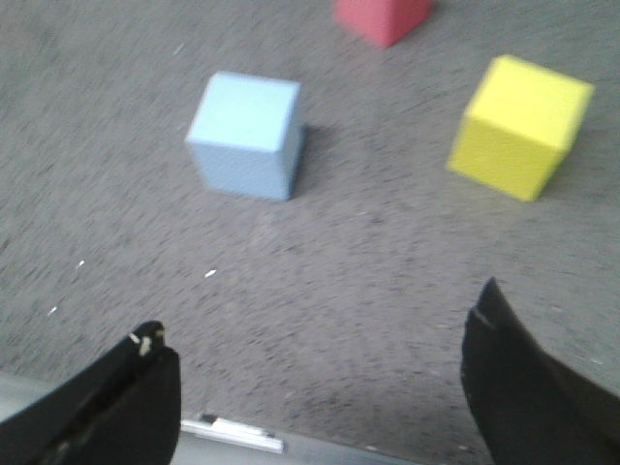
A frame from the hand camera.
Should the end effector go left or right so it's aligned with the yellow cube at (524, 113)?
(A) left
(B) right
B
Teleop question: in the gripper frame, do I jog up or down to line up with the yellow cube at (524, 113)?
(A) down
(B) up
B
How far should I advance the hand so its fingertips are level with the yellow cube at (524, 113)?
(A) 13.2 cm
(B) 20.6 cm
B
